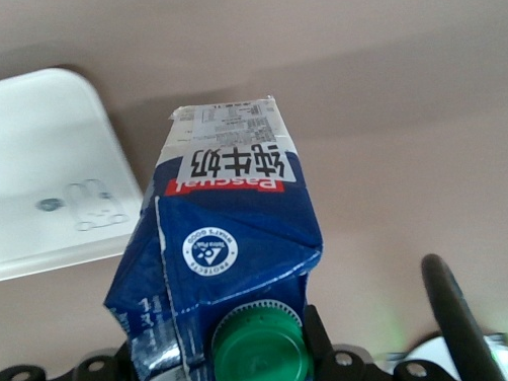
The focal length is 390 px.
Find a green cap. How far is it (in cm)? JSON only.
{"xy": [257, 358], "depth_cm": 12.7}
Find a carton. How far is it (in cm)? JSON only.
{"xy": [225, 238], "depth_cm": 13.2}
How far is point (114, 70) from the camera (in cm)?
36.7
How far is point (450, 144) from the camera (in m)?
0.429
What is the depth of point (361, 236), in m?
0.494
